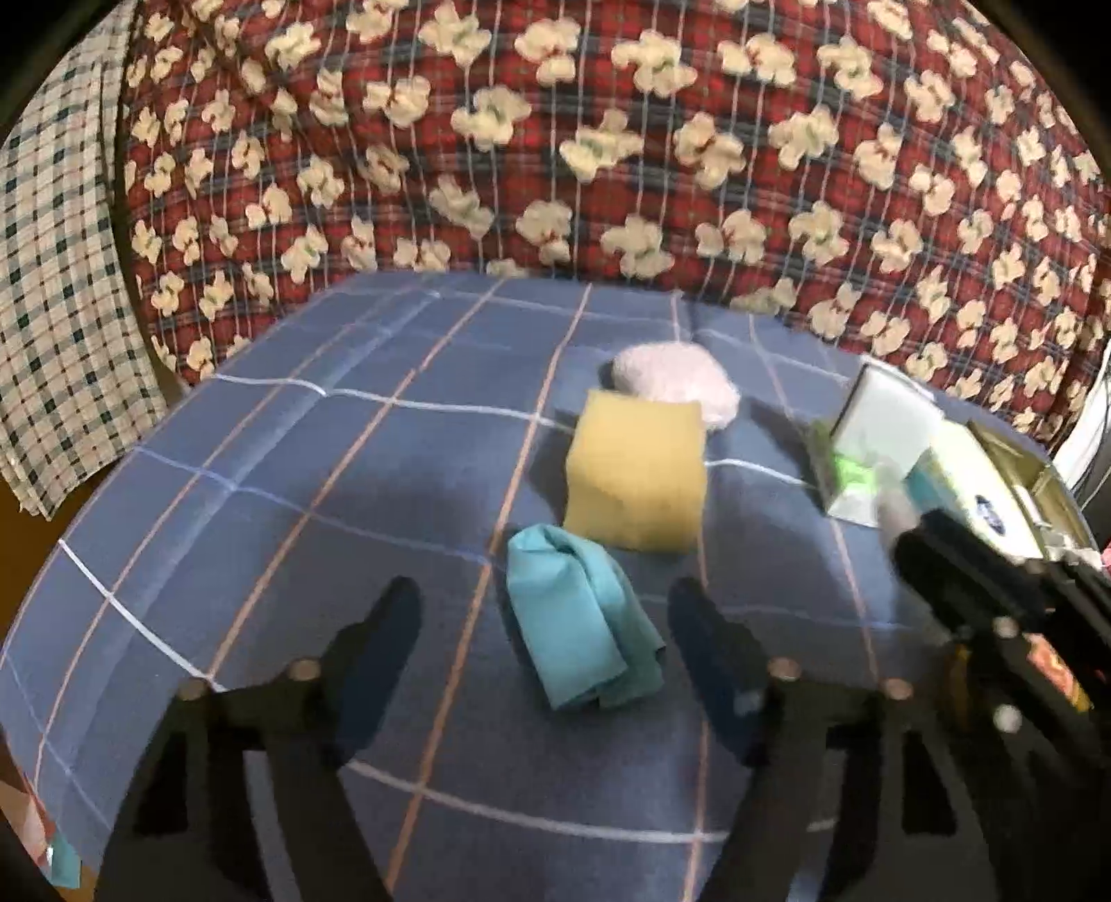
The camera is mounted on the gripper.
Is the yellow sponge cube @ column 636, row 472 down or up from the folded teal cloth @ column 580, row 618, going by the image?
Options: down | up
up
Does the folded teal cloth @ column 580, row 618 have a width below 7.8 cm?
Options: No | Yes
Yes
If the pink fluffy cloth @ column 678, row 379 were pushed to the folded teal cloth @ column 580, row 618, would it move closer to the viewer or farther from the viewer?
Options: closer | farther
closer
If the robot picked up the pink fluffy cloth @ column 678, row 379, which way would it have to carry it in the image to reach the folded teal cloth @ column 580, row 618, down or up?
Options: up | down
down
